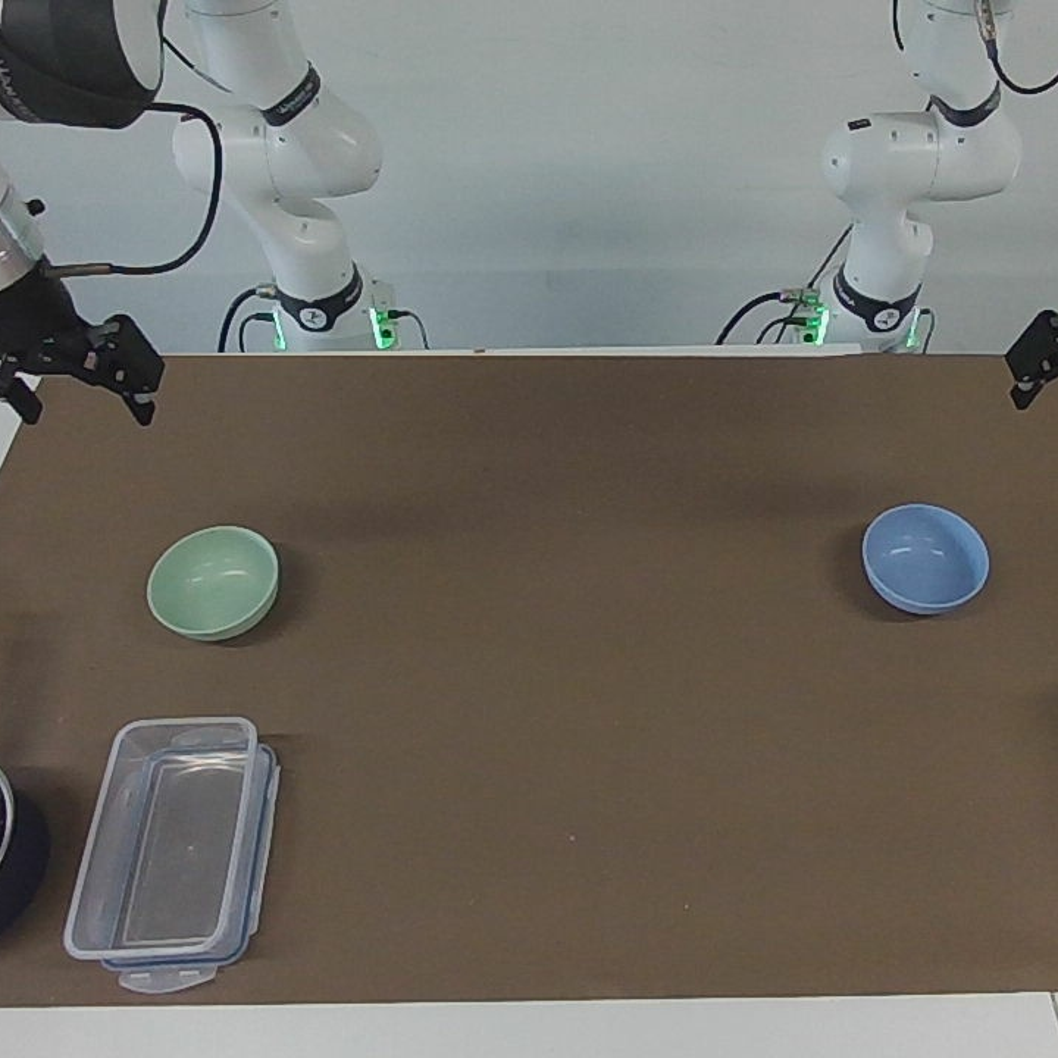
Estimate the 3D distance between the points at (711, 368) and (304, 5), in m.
0.905
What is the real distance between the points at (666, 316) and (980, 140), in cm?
97.7
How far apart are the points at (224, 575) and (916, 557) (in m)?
0.794
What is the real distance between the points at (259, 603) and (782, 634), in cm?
57.8
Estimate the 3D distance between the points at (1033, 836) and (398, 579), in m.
0.711
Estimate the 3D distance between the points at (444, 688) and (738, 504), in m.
0.417
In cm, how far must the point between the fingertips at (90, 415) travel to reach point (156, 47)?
30.3
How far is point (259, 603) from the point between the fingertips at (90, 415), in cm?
31.1
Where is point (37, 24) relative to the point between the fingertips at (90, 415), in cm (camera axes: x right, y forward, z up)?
9.9, -22.8, 19.1
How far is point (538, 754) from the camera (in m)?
0.916
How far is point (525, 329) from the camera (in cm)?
203.0
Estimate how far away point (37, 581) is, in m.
1.018
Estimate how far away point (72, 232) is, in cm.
176.1
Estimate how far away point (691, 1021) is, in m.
0.775
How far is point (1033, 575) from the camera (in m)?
1.050
